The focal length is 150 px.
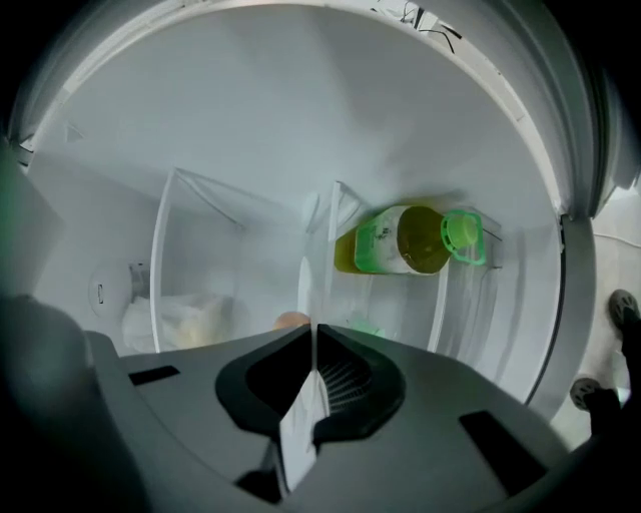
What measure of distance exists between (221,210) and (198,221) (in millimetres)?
181

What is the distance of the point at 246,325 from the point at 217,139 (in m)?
0.441

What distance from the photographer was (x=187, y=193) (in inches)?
7.77

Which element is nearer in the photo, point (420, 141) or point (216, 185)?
point (420, 141)

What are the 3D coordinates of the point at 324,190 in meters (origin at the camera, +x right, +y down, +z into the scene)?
(0.004, -0.081, 0.184)

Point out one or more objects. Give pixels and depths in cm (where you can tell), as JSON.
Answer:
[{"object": "egg", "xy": [291, 322]}, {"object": "yellow-green bottle", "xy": [401, 241], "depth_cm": 15.5}, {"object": "plate", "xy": [302, 286]}]

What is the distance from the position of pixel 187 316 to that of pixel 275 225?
0.293m

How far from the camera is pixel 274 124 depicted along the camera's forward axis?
8.7 centimetres

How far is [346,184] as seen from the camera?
0.165 metres

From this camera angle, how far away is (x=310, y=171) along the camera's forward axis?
146 millimetres

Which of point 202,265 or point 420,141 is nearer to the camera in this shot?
point 420,141

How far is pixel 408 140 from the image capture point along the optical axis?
88mm

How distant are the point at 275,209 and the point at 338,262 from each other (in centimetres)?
18.0

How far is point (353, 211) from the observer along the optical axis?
229 millimetres

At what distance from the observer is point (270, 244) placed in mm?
416

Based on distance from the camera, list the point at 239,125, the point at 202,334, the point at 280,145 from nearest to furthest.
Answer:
the point at 239,125, the point at 280,145, the point at 202,334

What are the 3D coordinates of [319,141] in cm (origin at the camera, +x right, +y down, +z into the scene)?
(-0.1, -8.9, 10.4)

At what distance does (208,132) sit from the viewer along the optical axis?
0.282 feet
